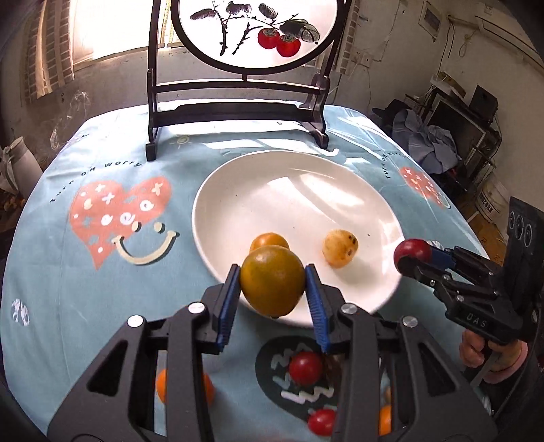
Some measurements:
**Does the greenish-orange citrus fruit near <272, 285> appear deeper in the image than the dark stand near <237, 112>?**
No

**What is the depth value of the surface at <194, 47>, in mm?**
258

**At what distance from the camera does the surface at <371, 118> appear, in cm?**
114.4

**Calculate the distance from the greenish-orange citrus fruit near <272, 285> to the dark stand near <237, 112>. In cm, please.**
36.6

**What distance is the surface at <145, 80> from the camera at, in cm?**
66.1

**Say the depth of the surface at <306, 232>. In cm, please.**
24.8

